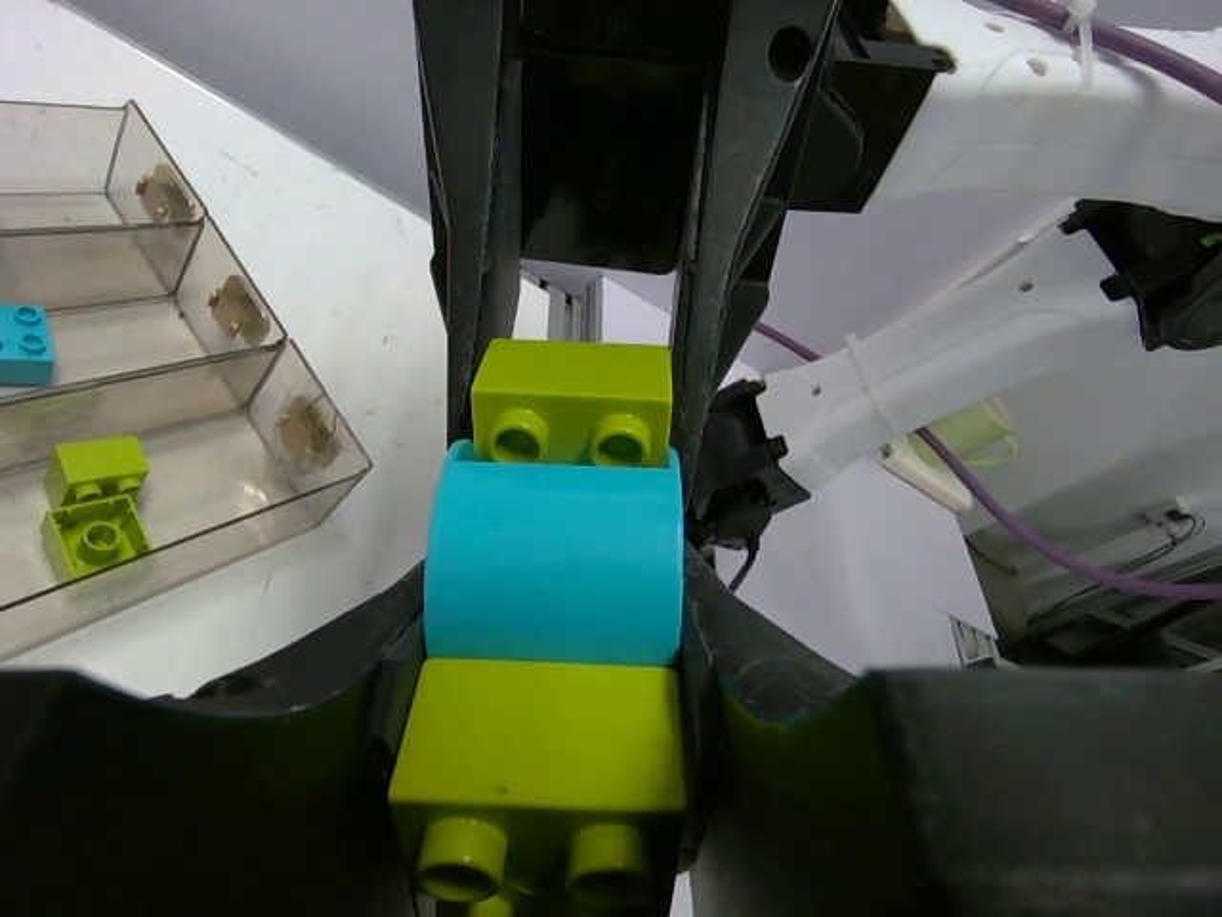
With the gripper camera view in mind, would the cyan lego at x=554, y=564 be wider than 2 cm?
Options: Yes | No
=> Yes
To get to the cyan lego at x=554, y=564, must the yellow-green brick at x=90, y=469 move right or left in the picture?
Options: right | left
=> right
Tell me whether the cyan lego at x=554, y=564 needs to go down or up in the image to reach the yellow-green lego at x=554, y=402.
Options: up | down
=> up
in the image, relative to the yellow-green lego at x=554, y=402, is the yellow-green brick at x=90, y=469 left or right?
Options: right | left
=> left
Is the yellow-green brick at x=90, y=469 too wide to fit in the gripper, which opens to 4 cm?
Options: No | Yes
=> No
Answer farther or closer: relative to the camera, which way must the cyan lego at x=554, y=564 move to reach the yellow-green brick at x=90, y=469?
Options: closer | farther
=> farther
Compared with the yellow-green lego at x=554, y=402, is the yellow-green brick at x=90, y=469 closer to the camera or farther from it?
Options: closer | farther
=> farther
